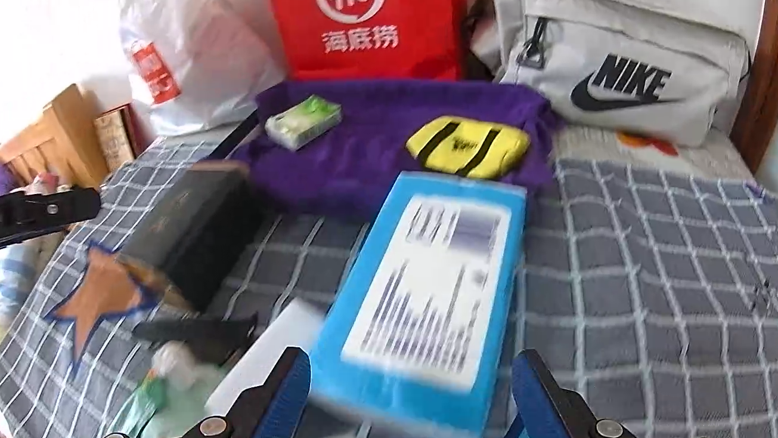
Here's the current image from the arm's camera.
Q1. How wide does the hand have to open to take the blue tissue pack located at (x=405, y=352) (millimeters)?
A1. The blue tissue pack located at (x=405, y=352): about 89mm.

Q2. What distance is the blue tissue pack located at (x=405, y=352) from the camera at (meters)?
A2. Close to 0.170m.

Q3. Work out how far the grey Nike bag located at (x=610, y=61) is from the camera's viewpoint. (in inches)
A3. It's about 12.2in away.

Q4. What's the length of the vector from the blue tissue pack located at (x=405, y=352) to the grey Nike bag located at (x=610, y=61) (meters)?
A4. They're about 0.363m apart.

